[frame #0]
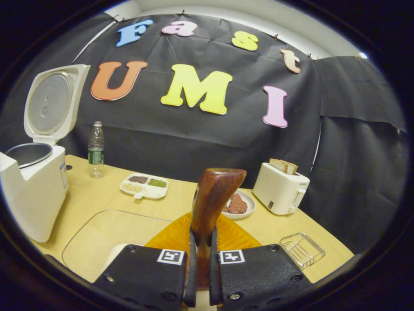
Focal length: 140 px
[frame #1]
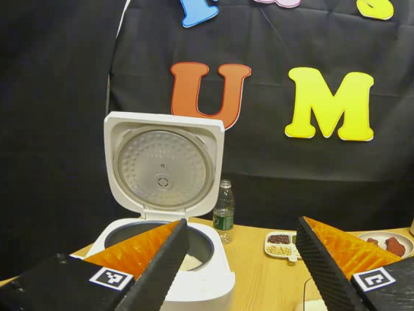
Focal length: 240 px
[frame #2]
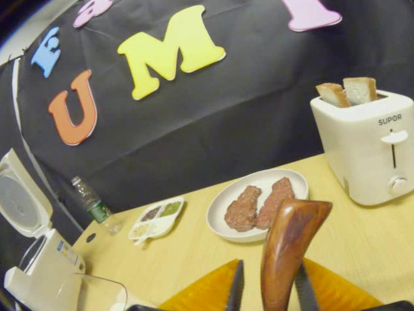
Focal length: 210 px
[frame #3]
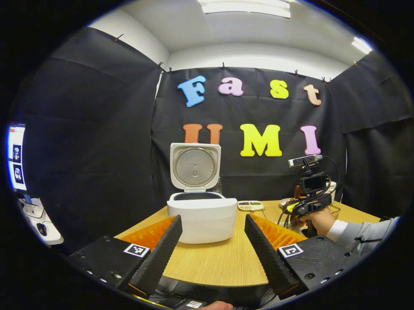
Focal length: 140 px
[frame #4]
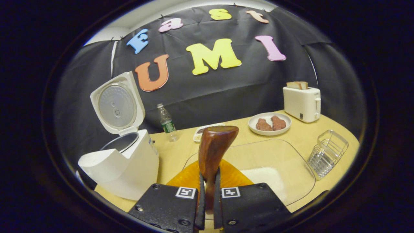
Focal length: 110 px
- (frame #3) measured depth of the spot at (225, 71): 104 cm
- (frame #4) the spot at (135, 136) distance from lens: 26 cm
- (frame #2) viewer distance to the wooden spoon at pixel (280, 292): 9 cm
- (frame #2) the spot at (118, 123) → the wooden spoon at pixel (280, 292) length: 78 cm
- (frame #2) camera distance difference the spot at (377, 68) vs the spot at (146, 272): 9 cm
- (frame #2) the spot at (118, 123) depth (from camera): 73 cm
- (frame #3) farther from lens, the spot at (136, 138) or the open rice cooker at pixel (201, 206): the spot at (136, 138)
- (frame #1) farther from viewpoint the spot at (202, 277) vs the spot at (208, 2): the spot at (208, 2)
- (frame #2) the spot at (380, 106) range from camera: 18 cm
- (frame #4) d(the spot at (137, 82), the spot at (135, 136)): 65 cm
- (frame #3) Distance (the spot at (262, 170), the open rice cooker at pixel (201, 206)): 73 cm
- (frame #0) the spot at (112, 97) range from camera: 53 cm
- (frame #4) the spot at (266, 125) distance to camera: 42 cm
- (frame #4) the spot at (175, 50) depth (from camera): 59 cm
